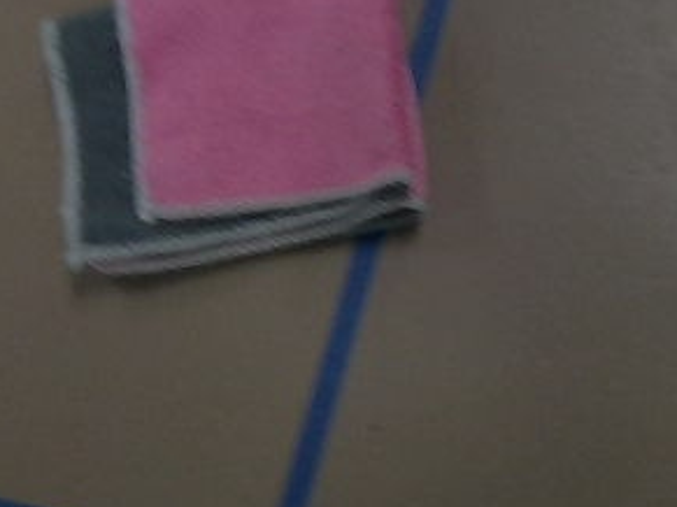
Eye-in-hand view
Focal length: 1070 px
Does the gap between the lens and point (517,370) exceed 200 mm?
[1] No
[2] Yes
2
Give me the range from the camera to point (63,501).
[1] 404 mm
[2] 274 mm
1
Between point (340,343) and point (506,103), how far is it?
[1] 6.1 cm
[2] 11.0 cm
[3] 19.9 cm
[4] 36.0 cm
2
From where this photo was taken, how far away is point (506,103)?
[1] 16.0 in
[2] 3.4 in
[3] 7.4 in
1
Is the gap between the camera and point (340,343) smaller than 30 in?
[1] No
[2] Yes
2
